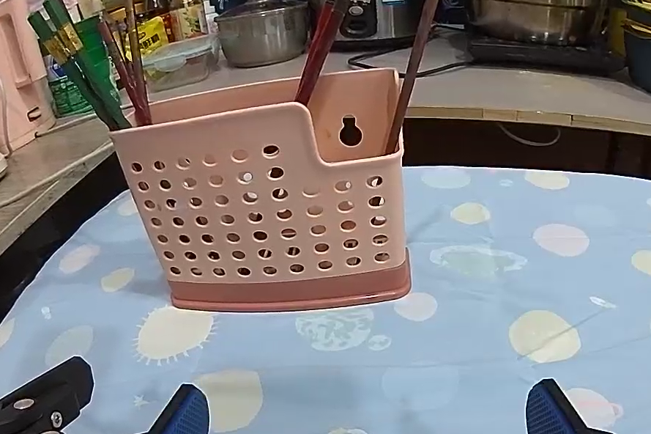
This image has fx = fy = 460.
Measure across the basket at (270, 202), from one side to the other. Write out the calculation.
Real size ≈ 16.1 cm
Opposite edges: (252, 83), (276, 310)
Size in the image = √((276 − 252)² + (310 − 83)²) = 228 px
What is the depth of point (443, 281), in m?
0.329
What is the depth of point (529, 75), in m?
0.651
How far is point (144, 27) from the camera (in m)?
0.809
